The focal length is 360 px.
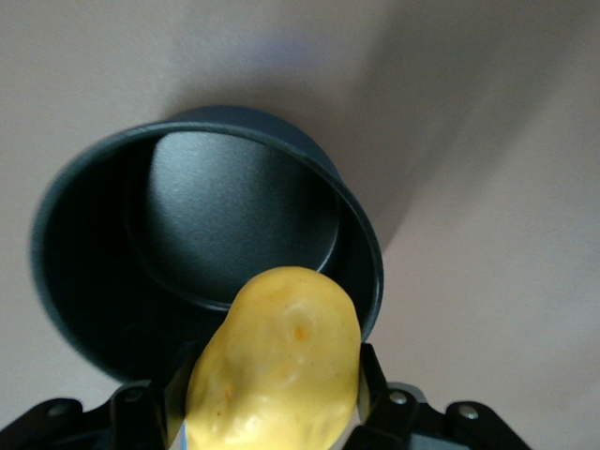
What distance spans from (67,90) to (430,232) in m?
0.257

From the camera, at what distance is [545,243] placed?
27.1 centimetres

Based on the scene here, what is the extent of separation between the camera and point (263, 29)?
0.208m

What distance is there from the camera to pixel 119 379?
190mm

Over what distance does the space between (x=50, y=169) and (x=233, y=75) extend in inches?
5.50

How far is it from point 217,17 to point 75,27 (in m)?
0.082

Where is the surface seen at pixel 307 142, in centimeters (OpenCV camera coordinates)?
(0.3, -4.5, 19.7)

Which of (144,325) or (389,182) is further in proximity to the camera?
(389,182)

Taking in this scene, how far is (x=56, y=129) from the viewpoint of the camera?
0.754 feet

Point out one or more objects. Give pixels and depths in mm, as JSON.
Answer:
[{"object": "open pot", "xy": [202, 240], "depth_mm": 251}, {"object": "potato", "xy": [275, 361], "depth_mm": 130}]

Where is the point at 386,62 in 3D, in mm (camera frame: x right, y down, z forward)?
(51, -98, 216)

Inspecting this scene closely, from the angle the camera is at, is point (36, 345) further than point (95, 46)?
Yes

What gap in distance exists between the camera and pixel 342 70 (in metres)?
0.218

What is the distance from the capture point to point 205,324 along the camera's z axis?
0.261 m

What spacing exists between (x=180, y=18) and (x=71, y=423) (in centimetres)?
20.3

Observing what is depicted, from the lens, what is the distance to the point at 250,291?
14.9 centimetres

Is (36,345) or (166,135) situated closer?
(166,135)

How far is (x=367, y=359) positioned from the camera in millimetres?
137
